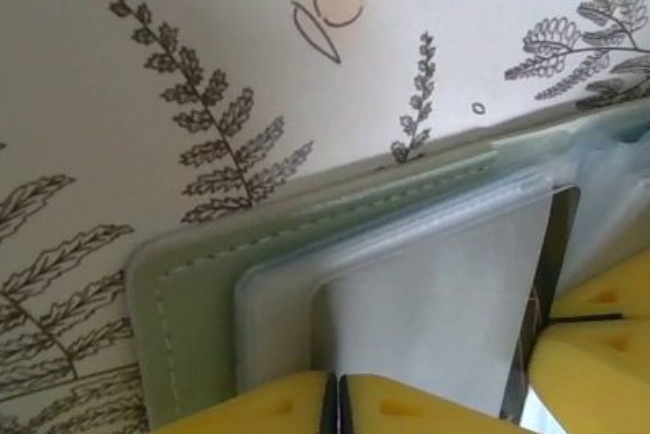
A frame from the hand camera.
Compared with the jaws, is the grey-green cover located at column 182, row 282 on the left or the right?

left

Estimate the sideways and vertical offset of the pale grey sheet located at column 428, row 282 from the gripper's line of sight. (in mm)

right 14 mm / up 11 mm

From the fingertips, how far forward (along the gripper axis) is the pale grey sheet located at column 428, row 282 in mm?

about 15 mm

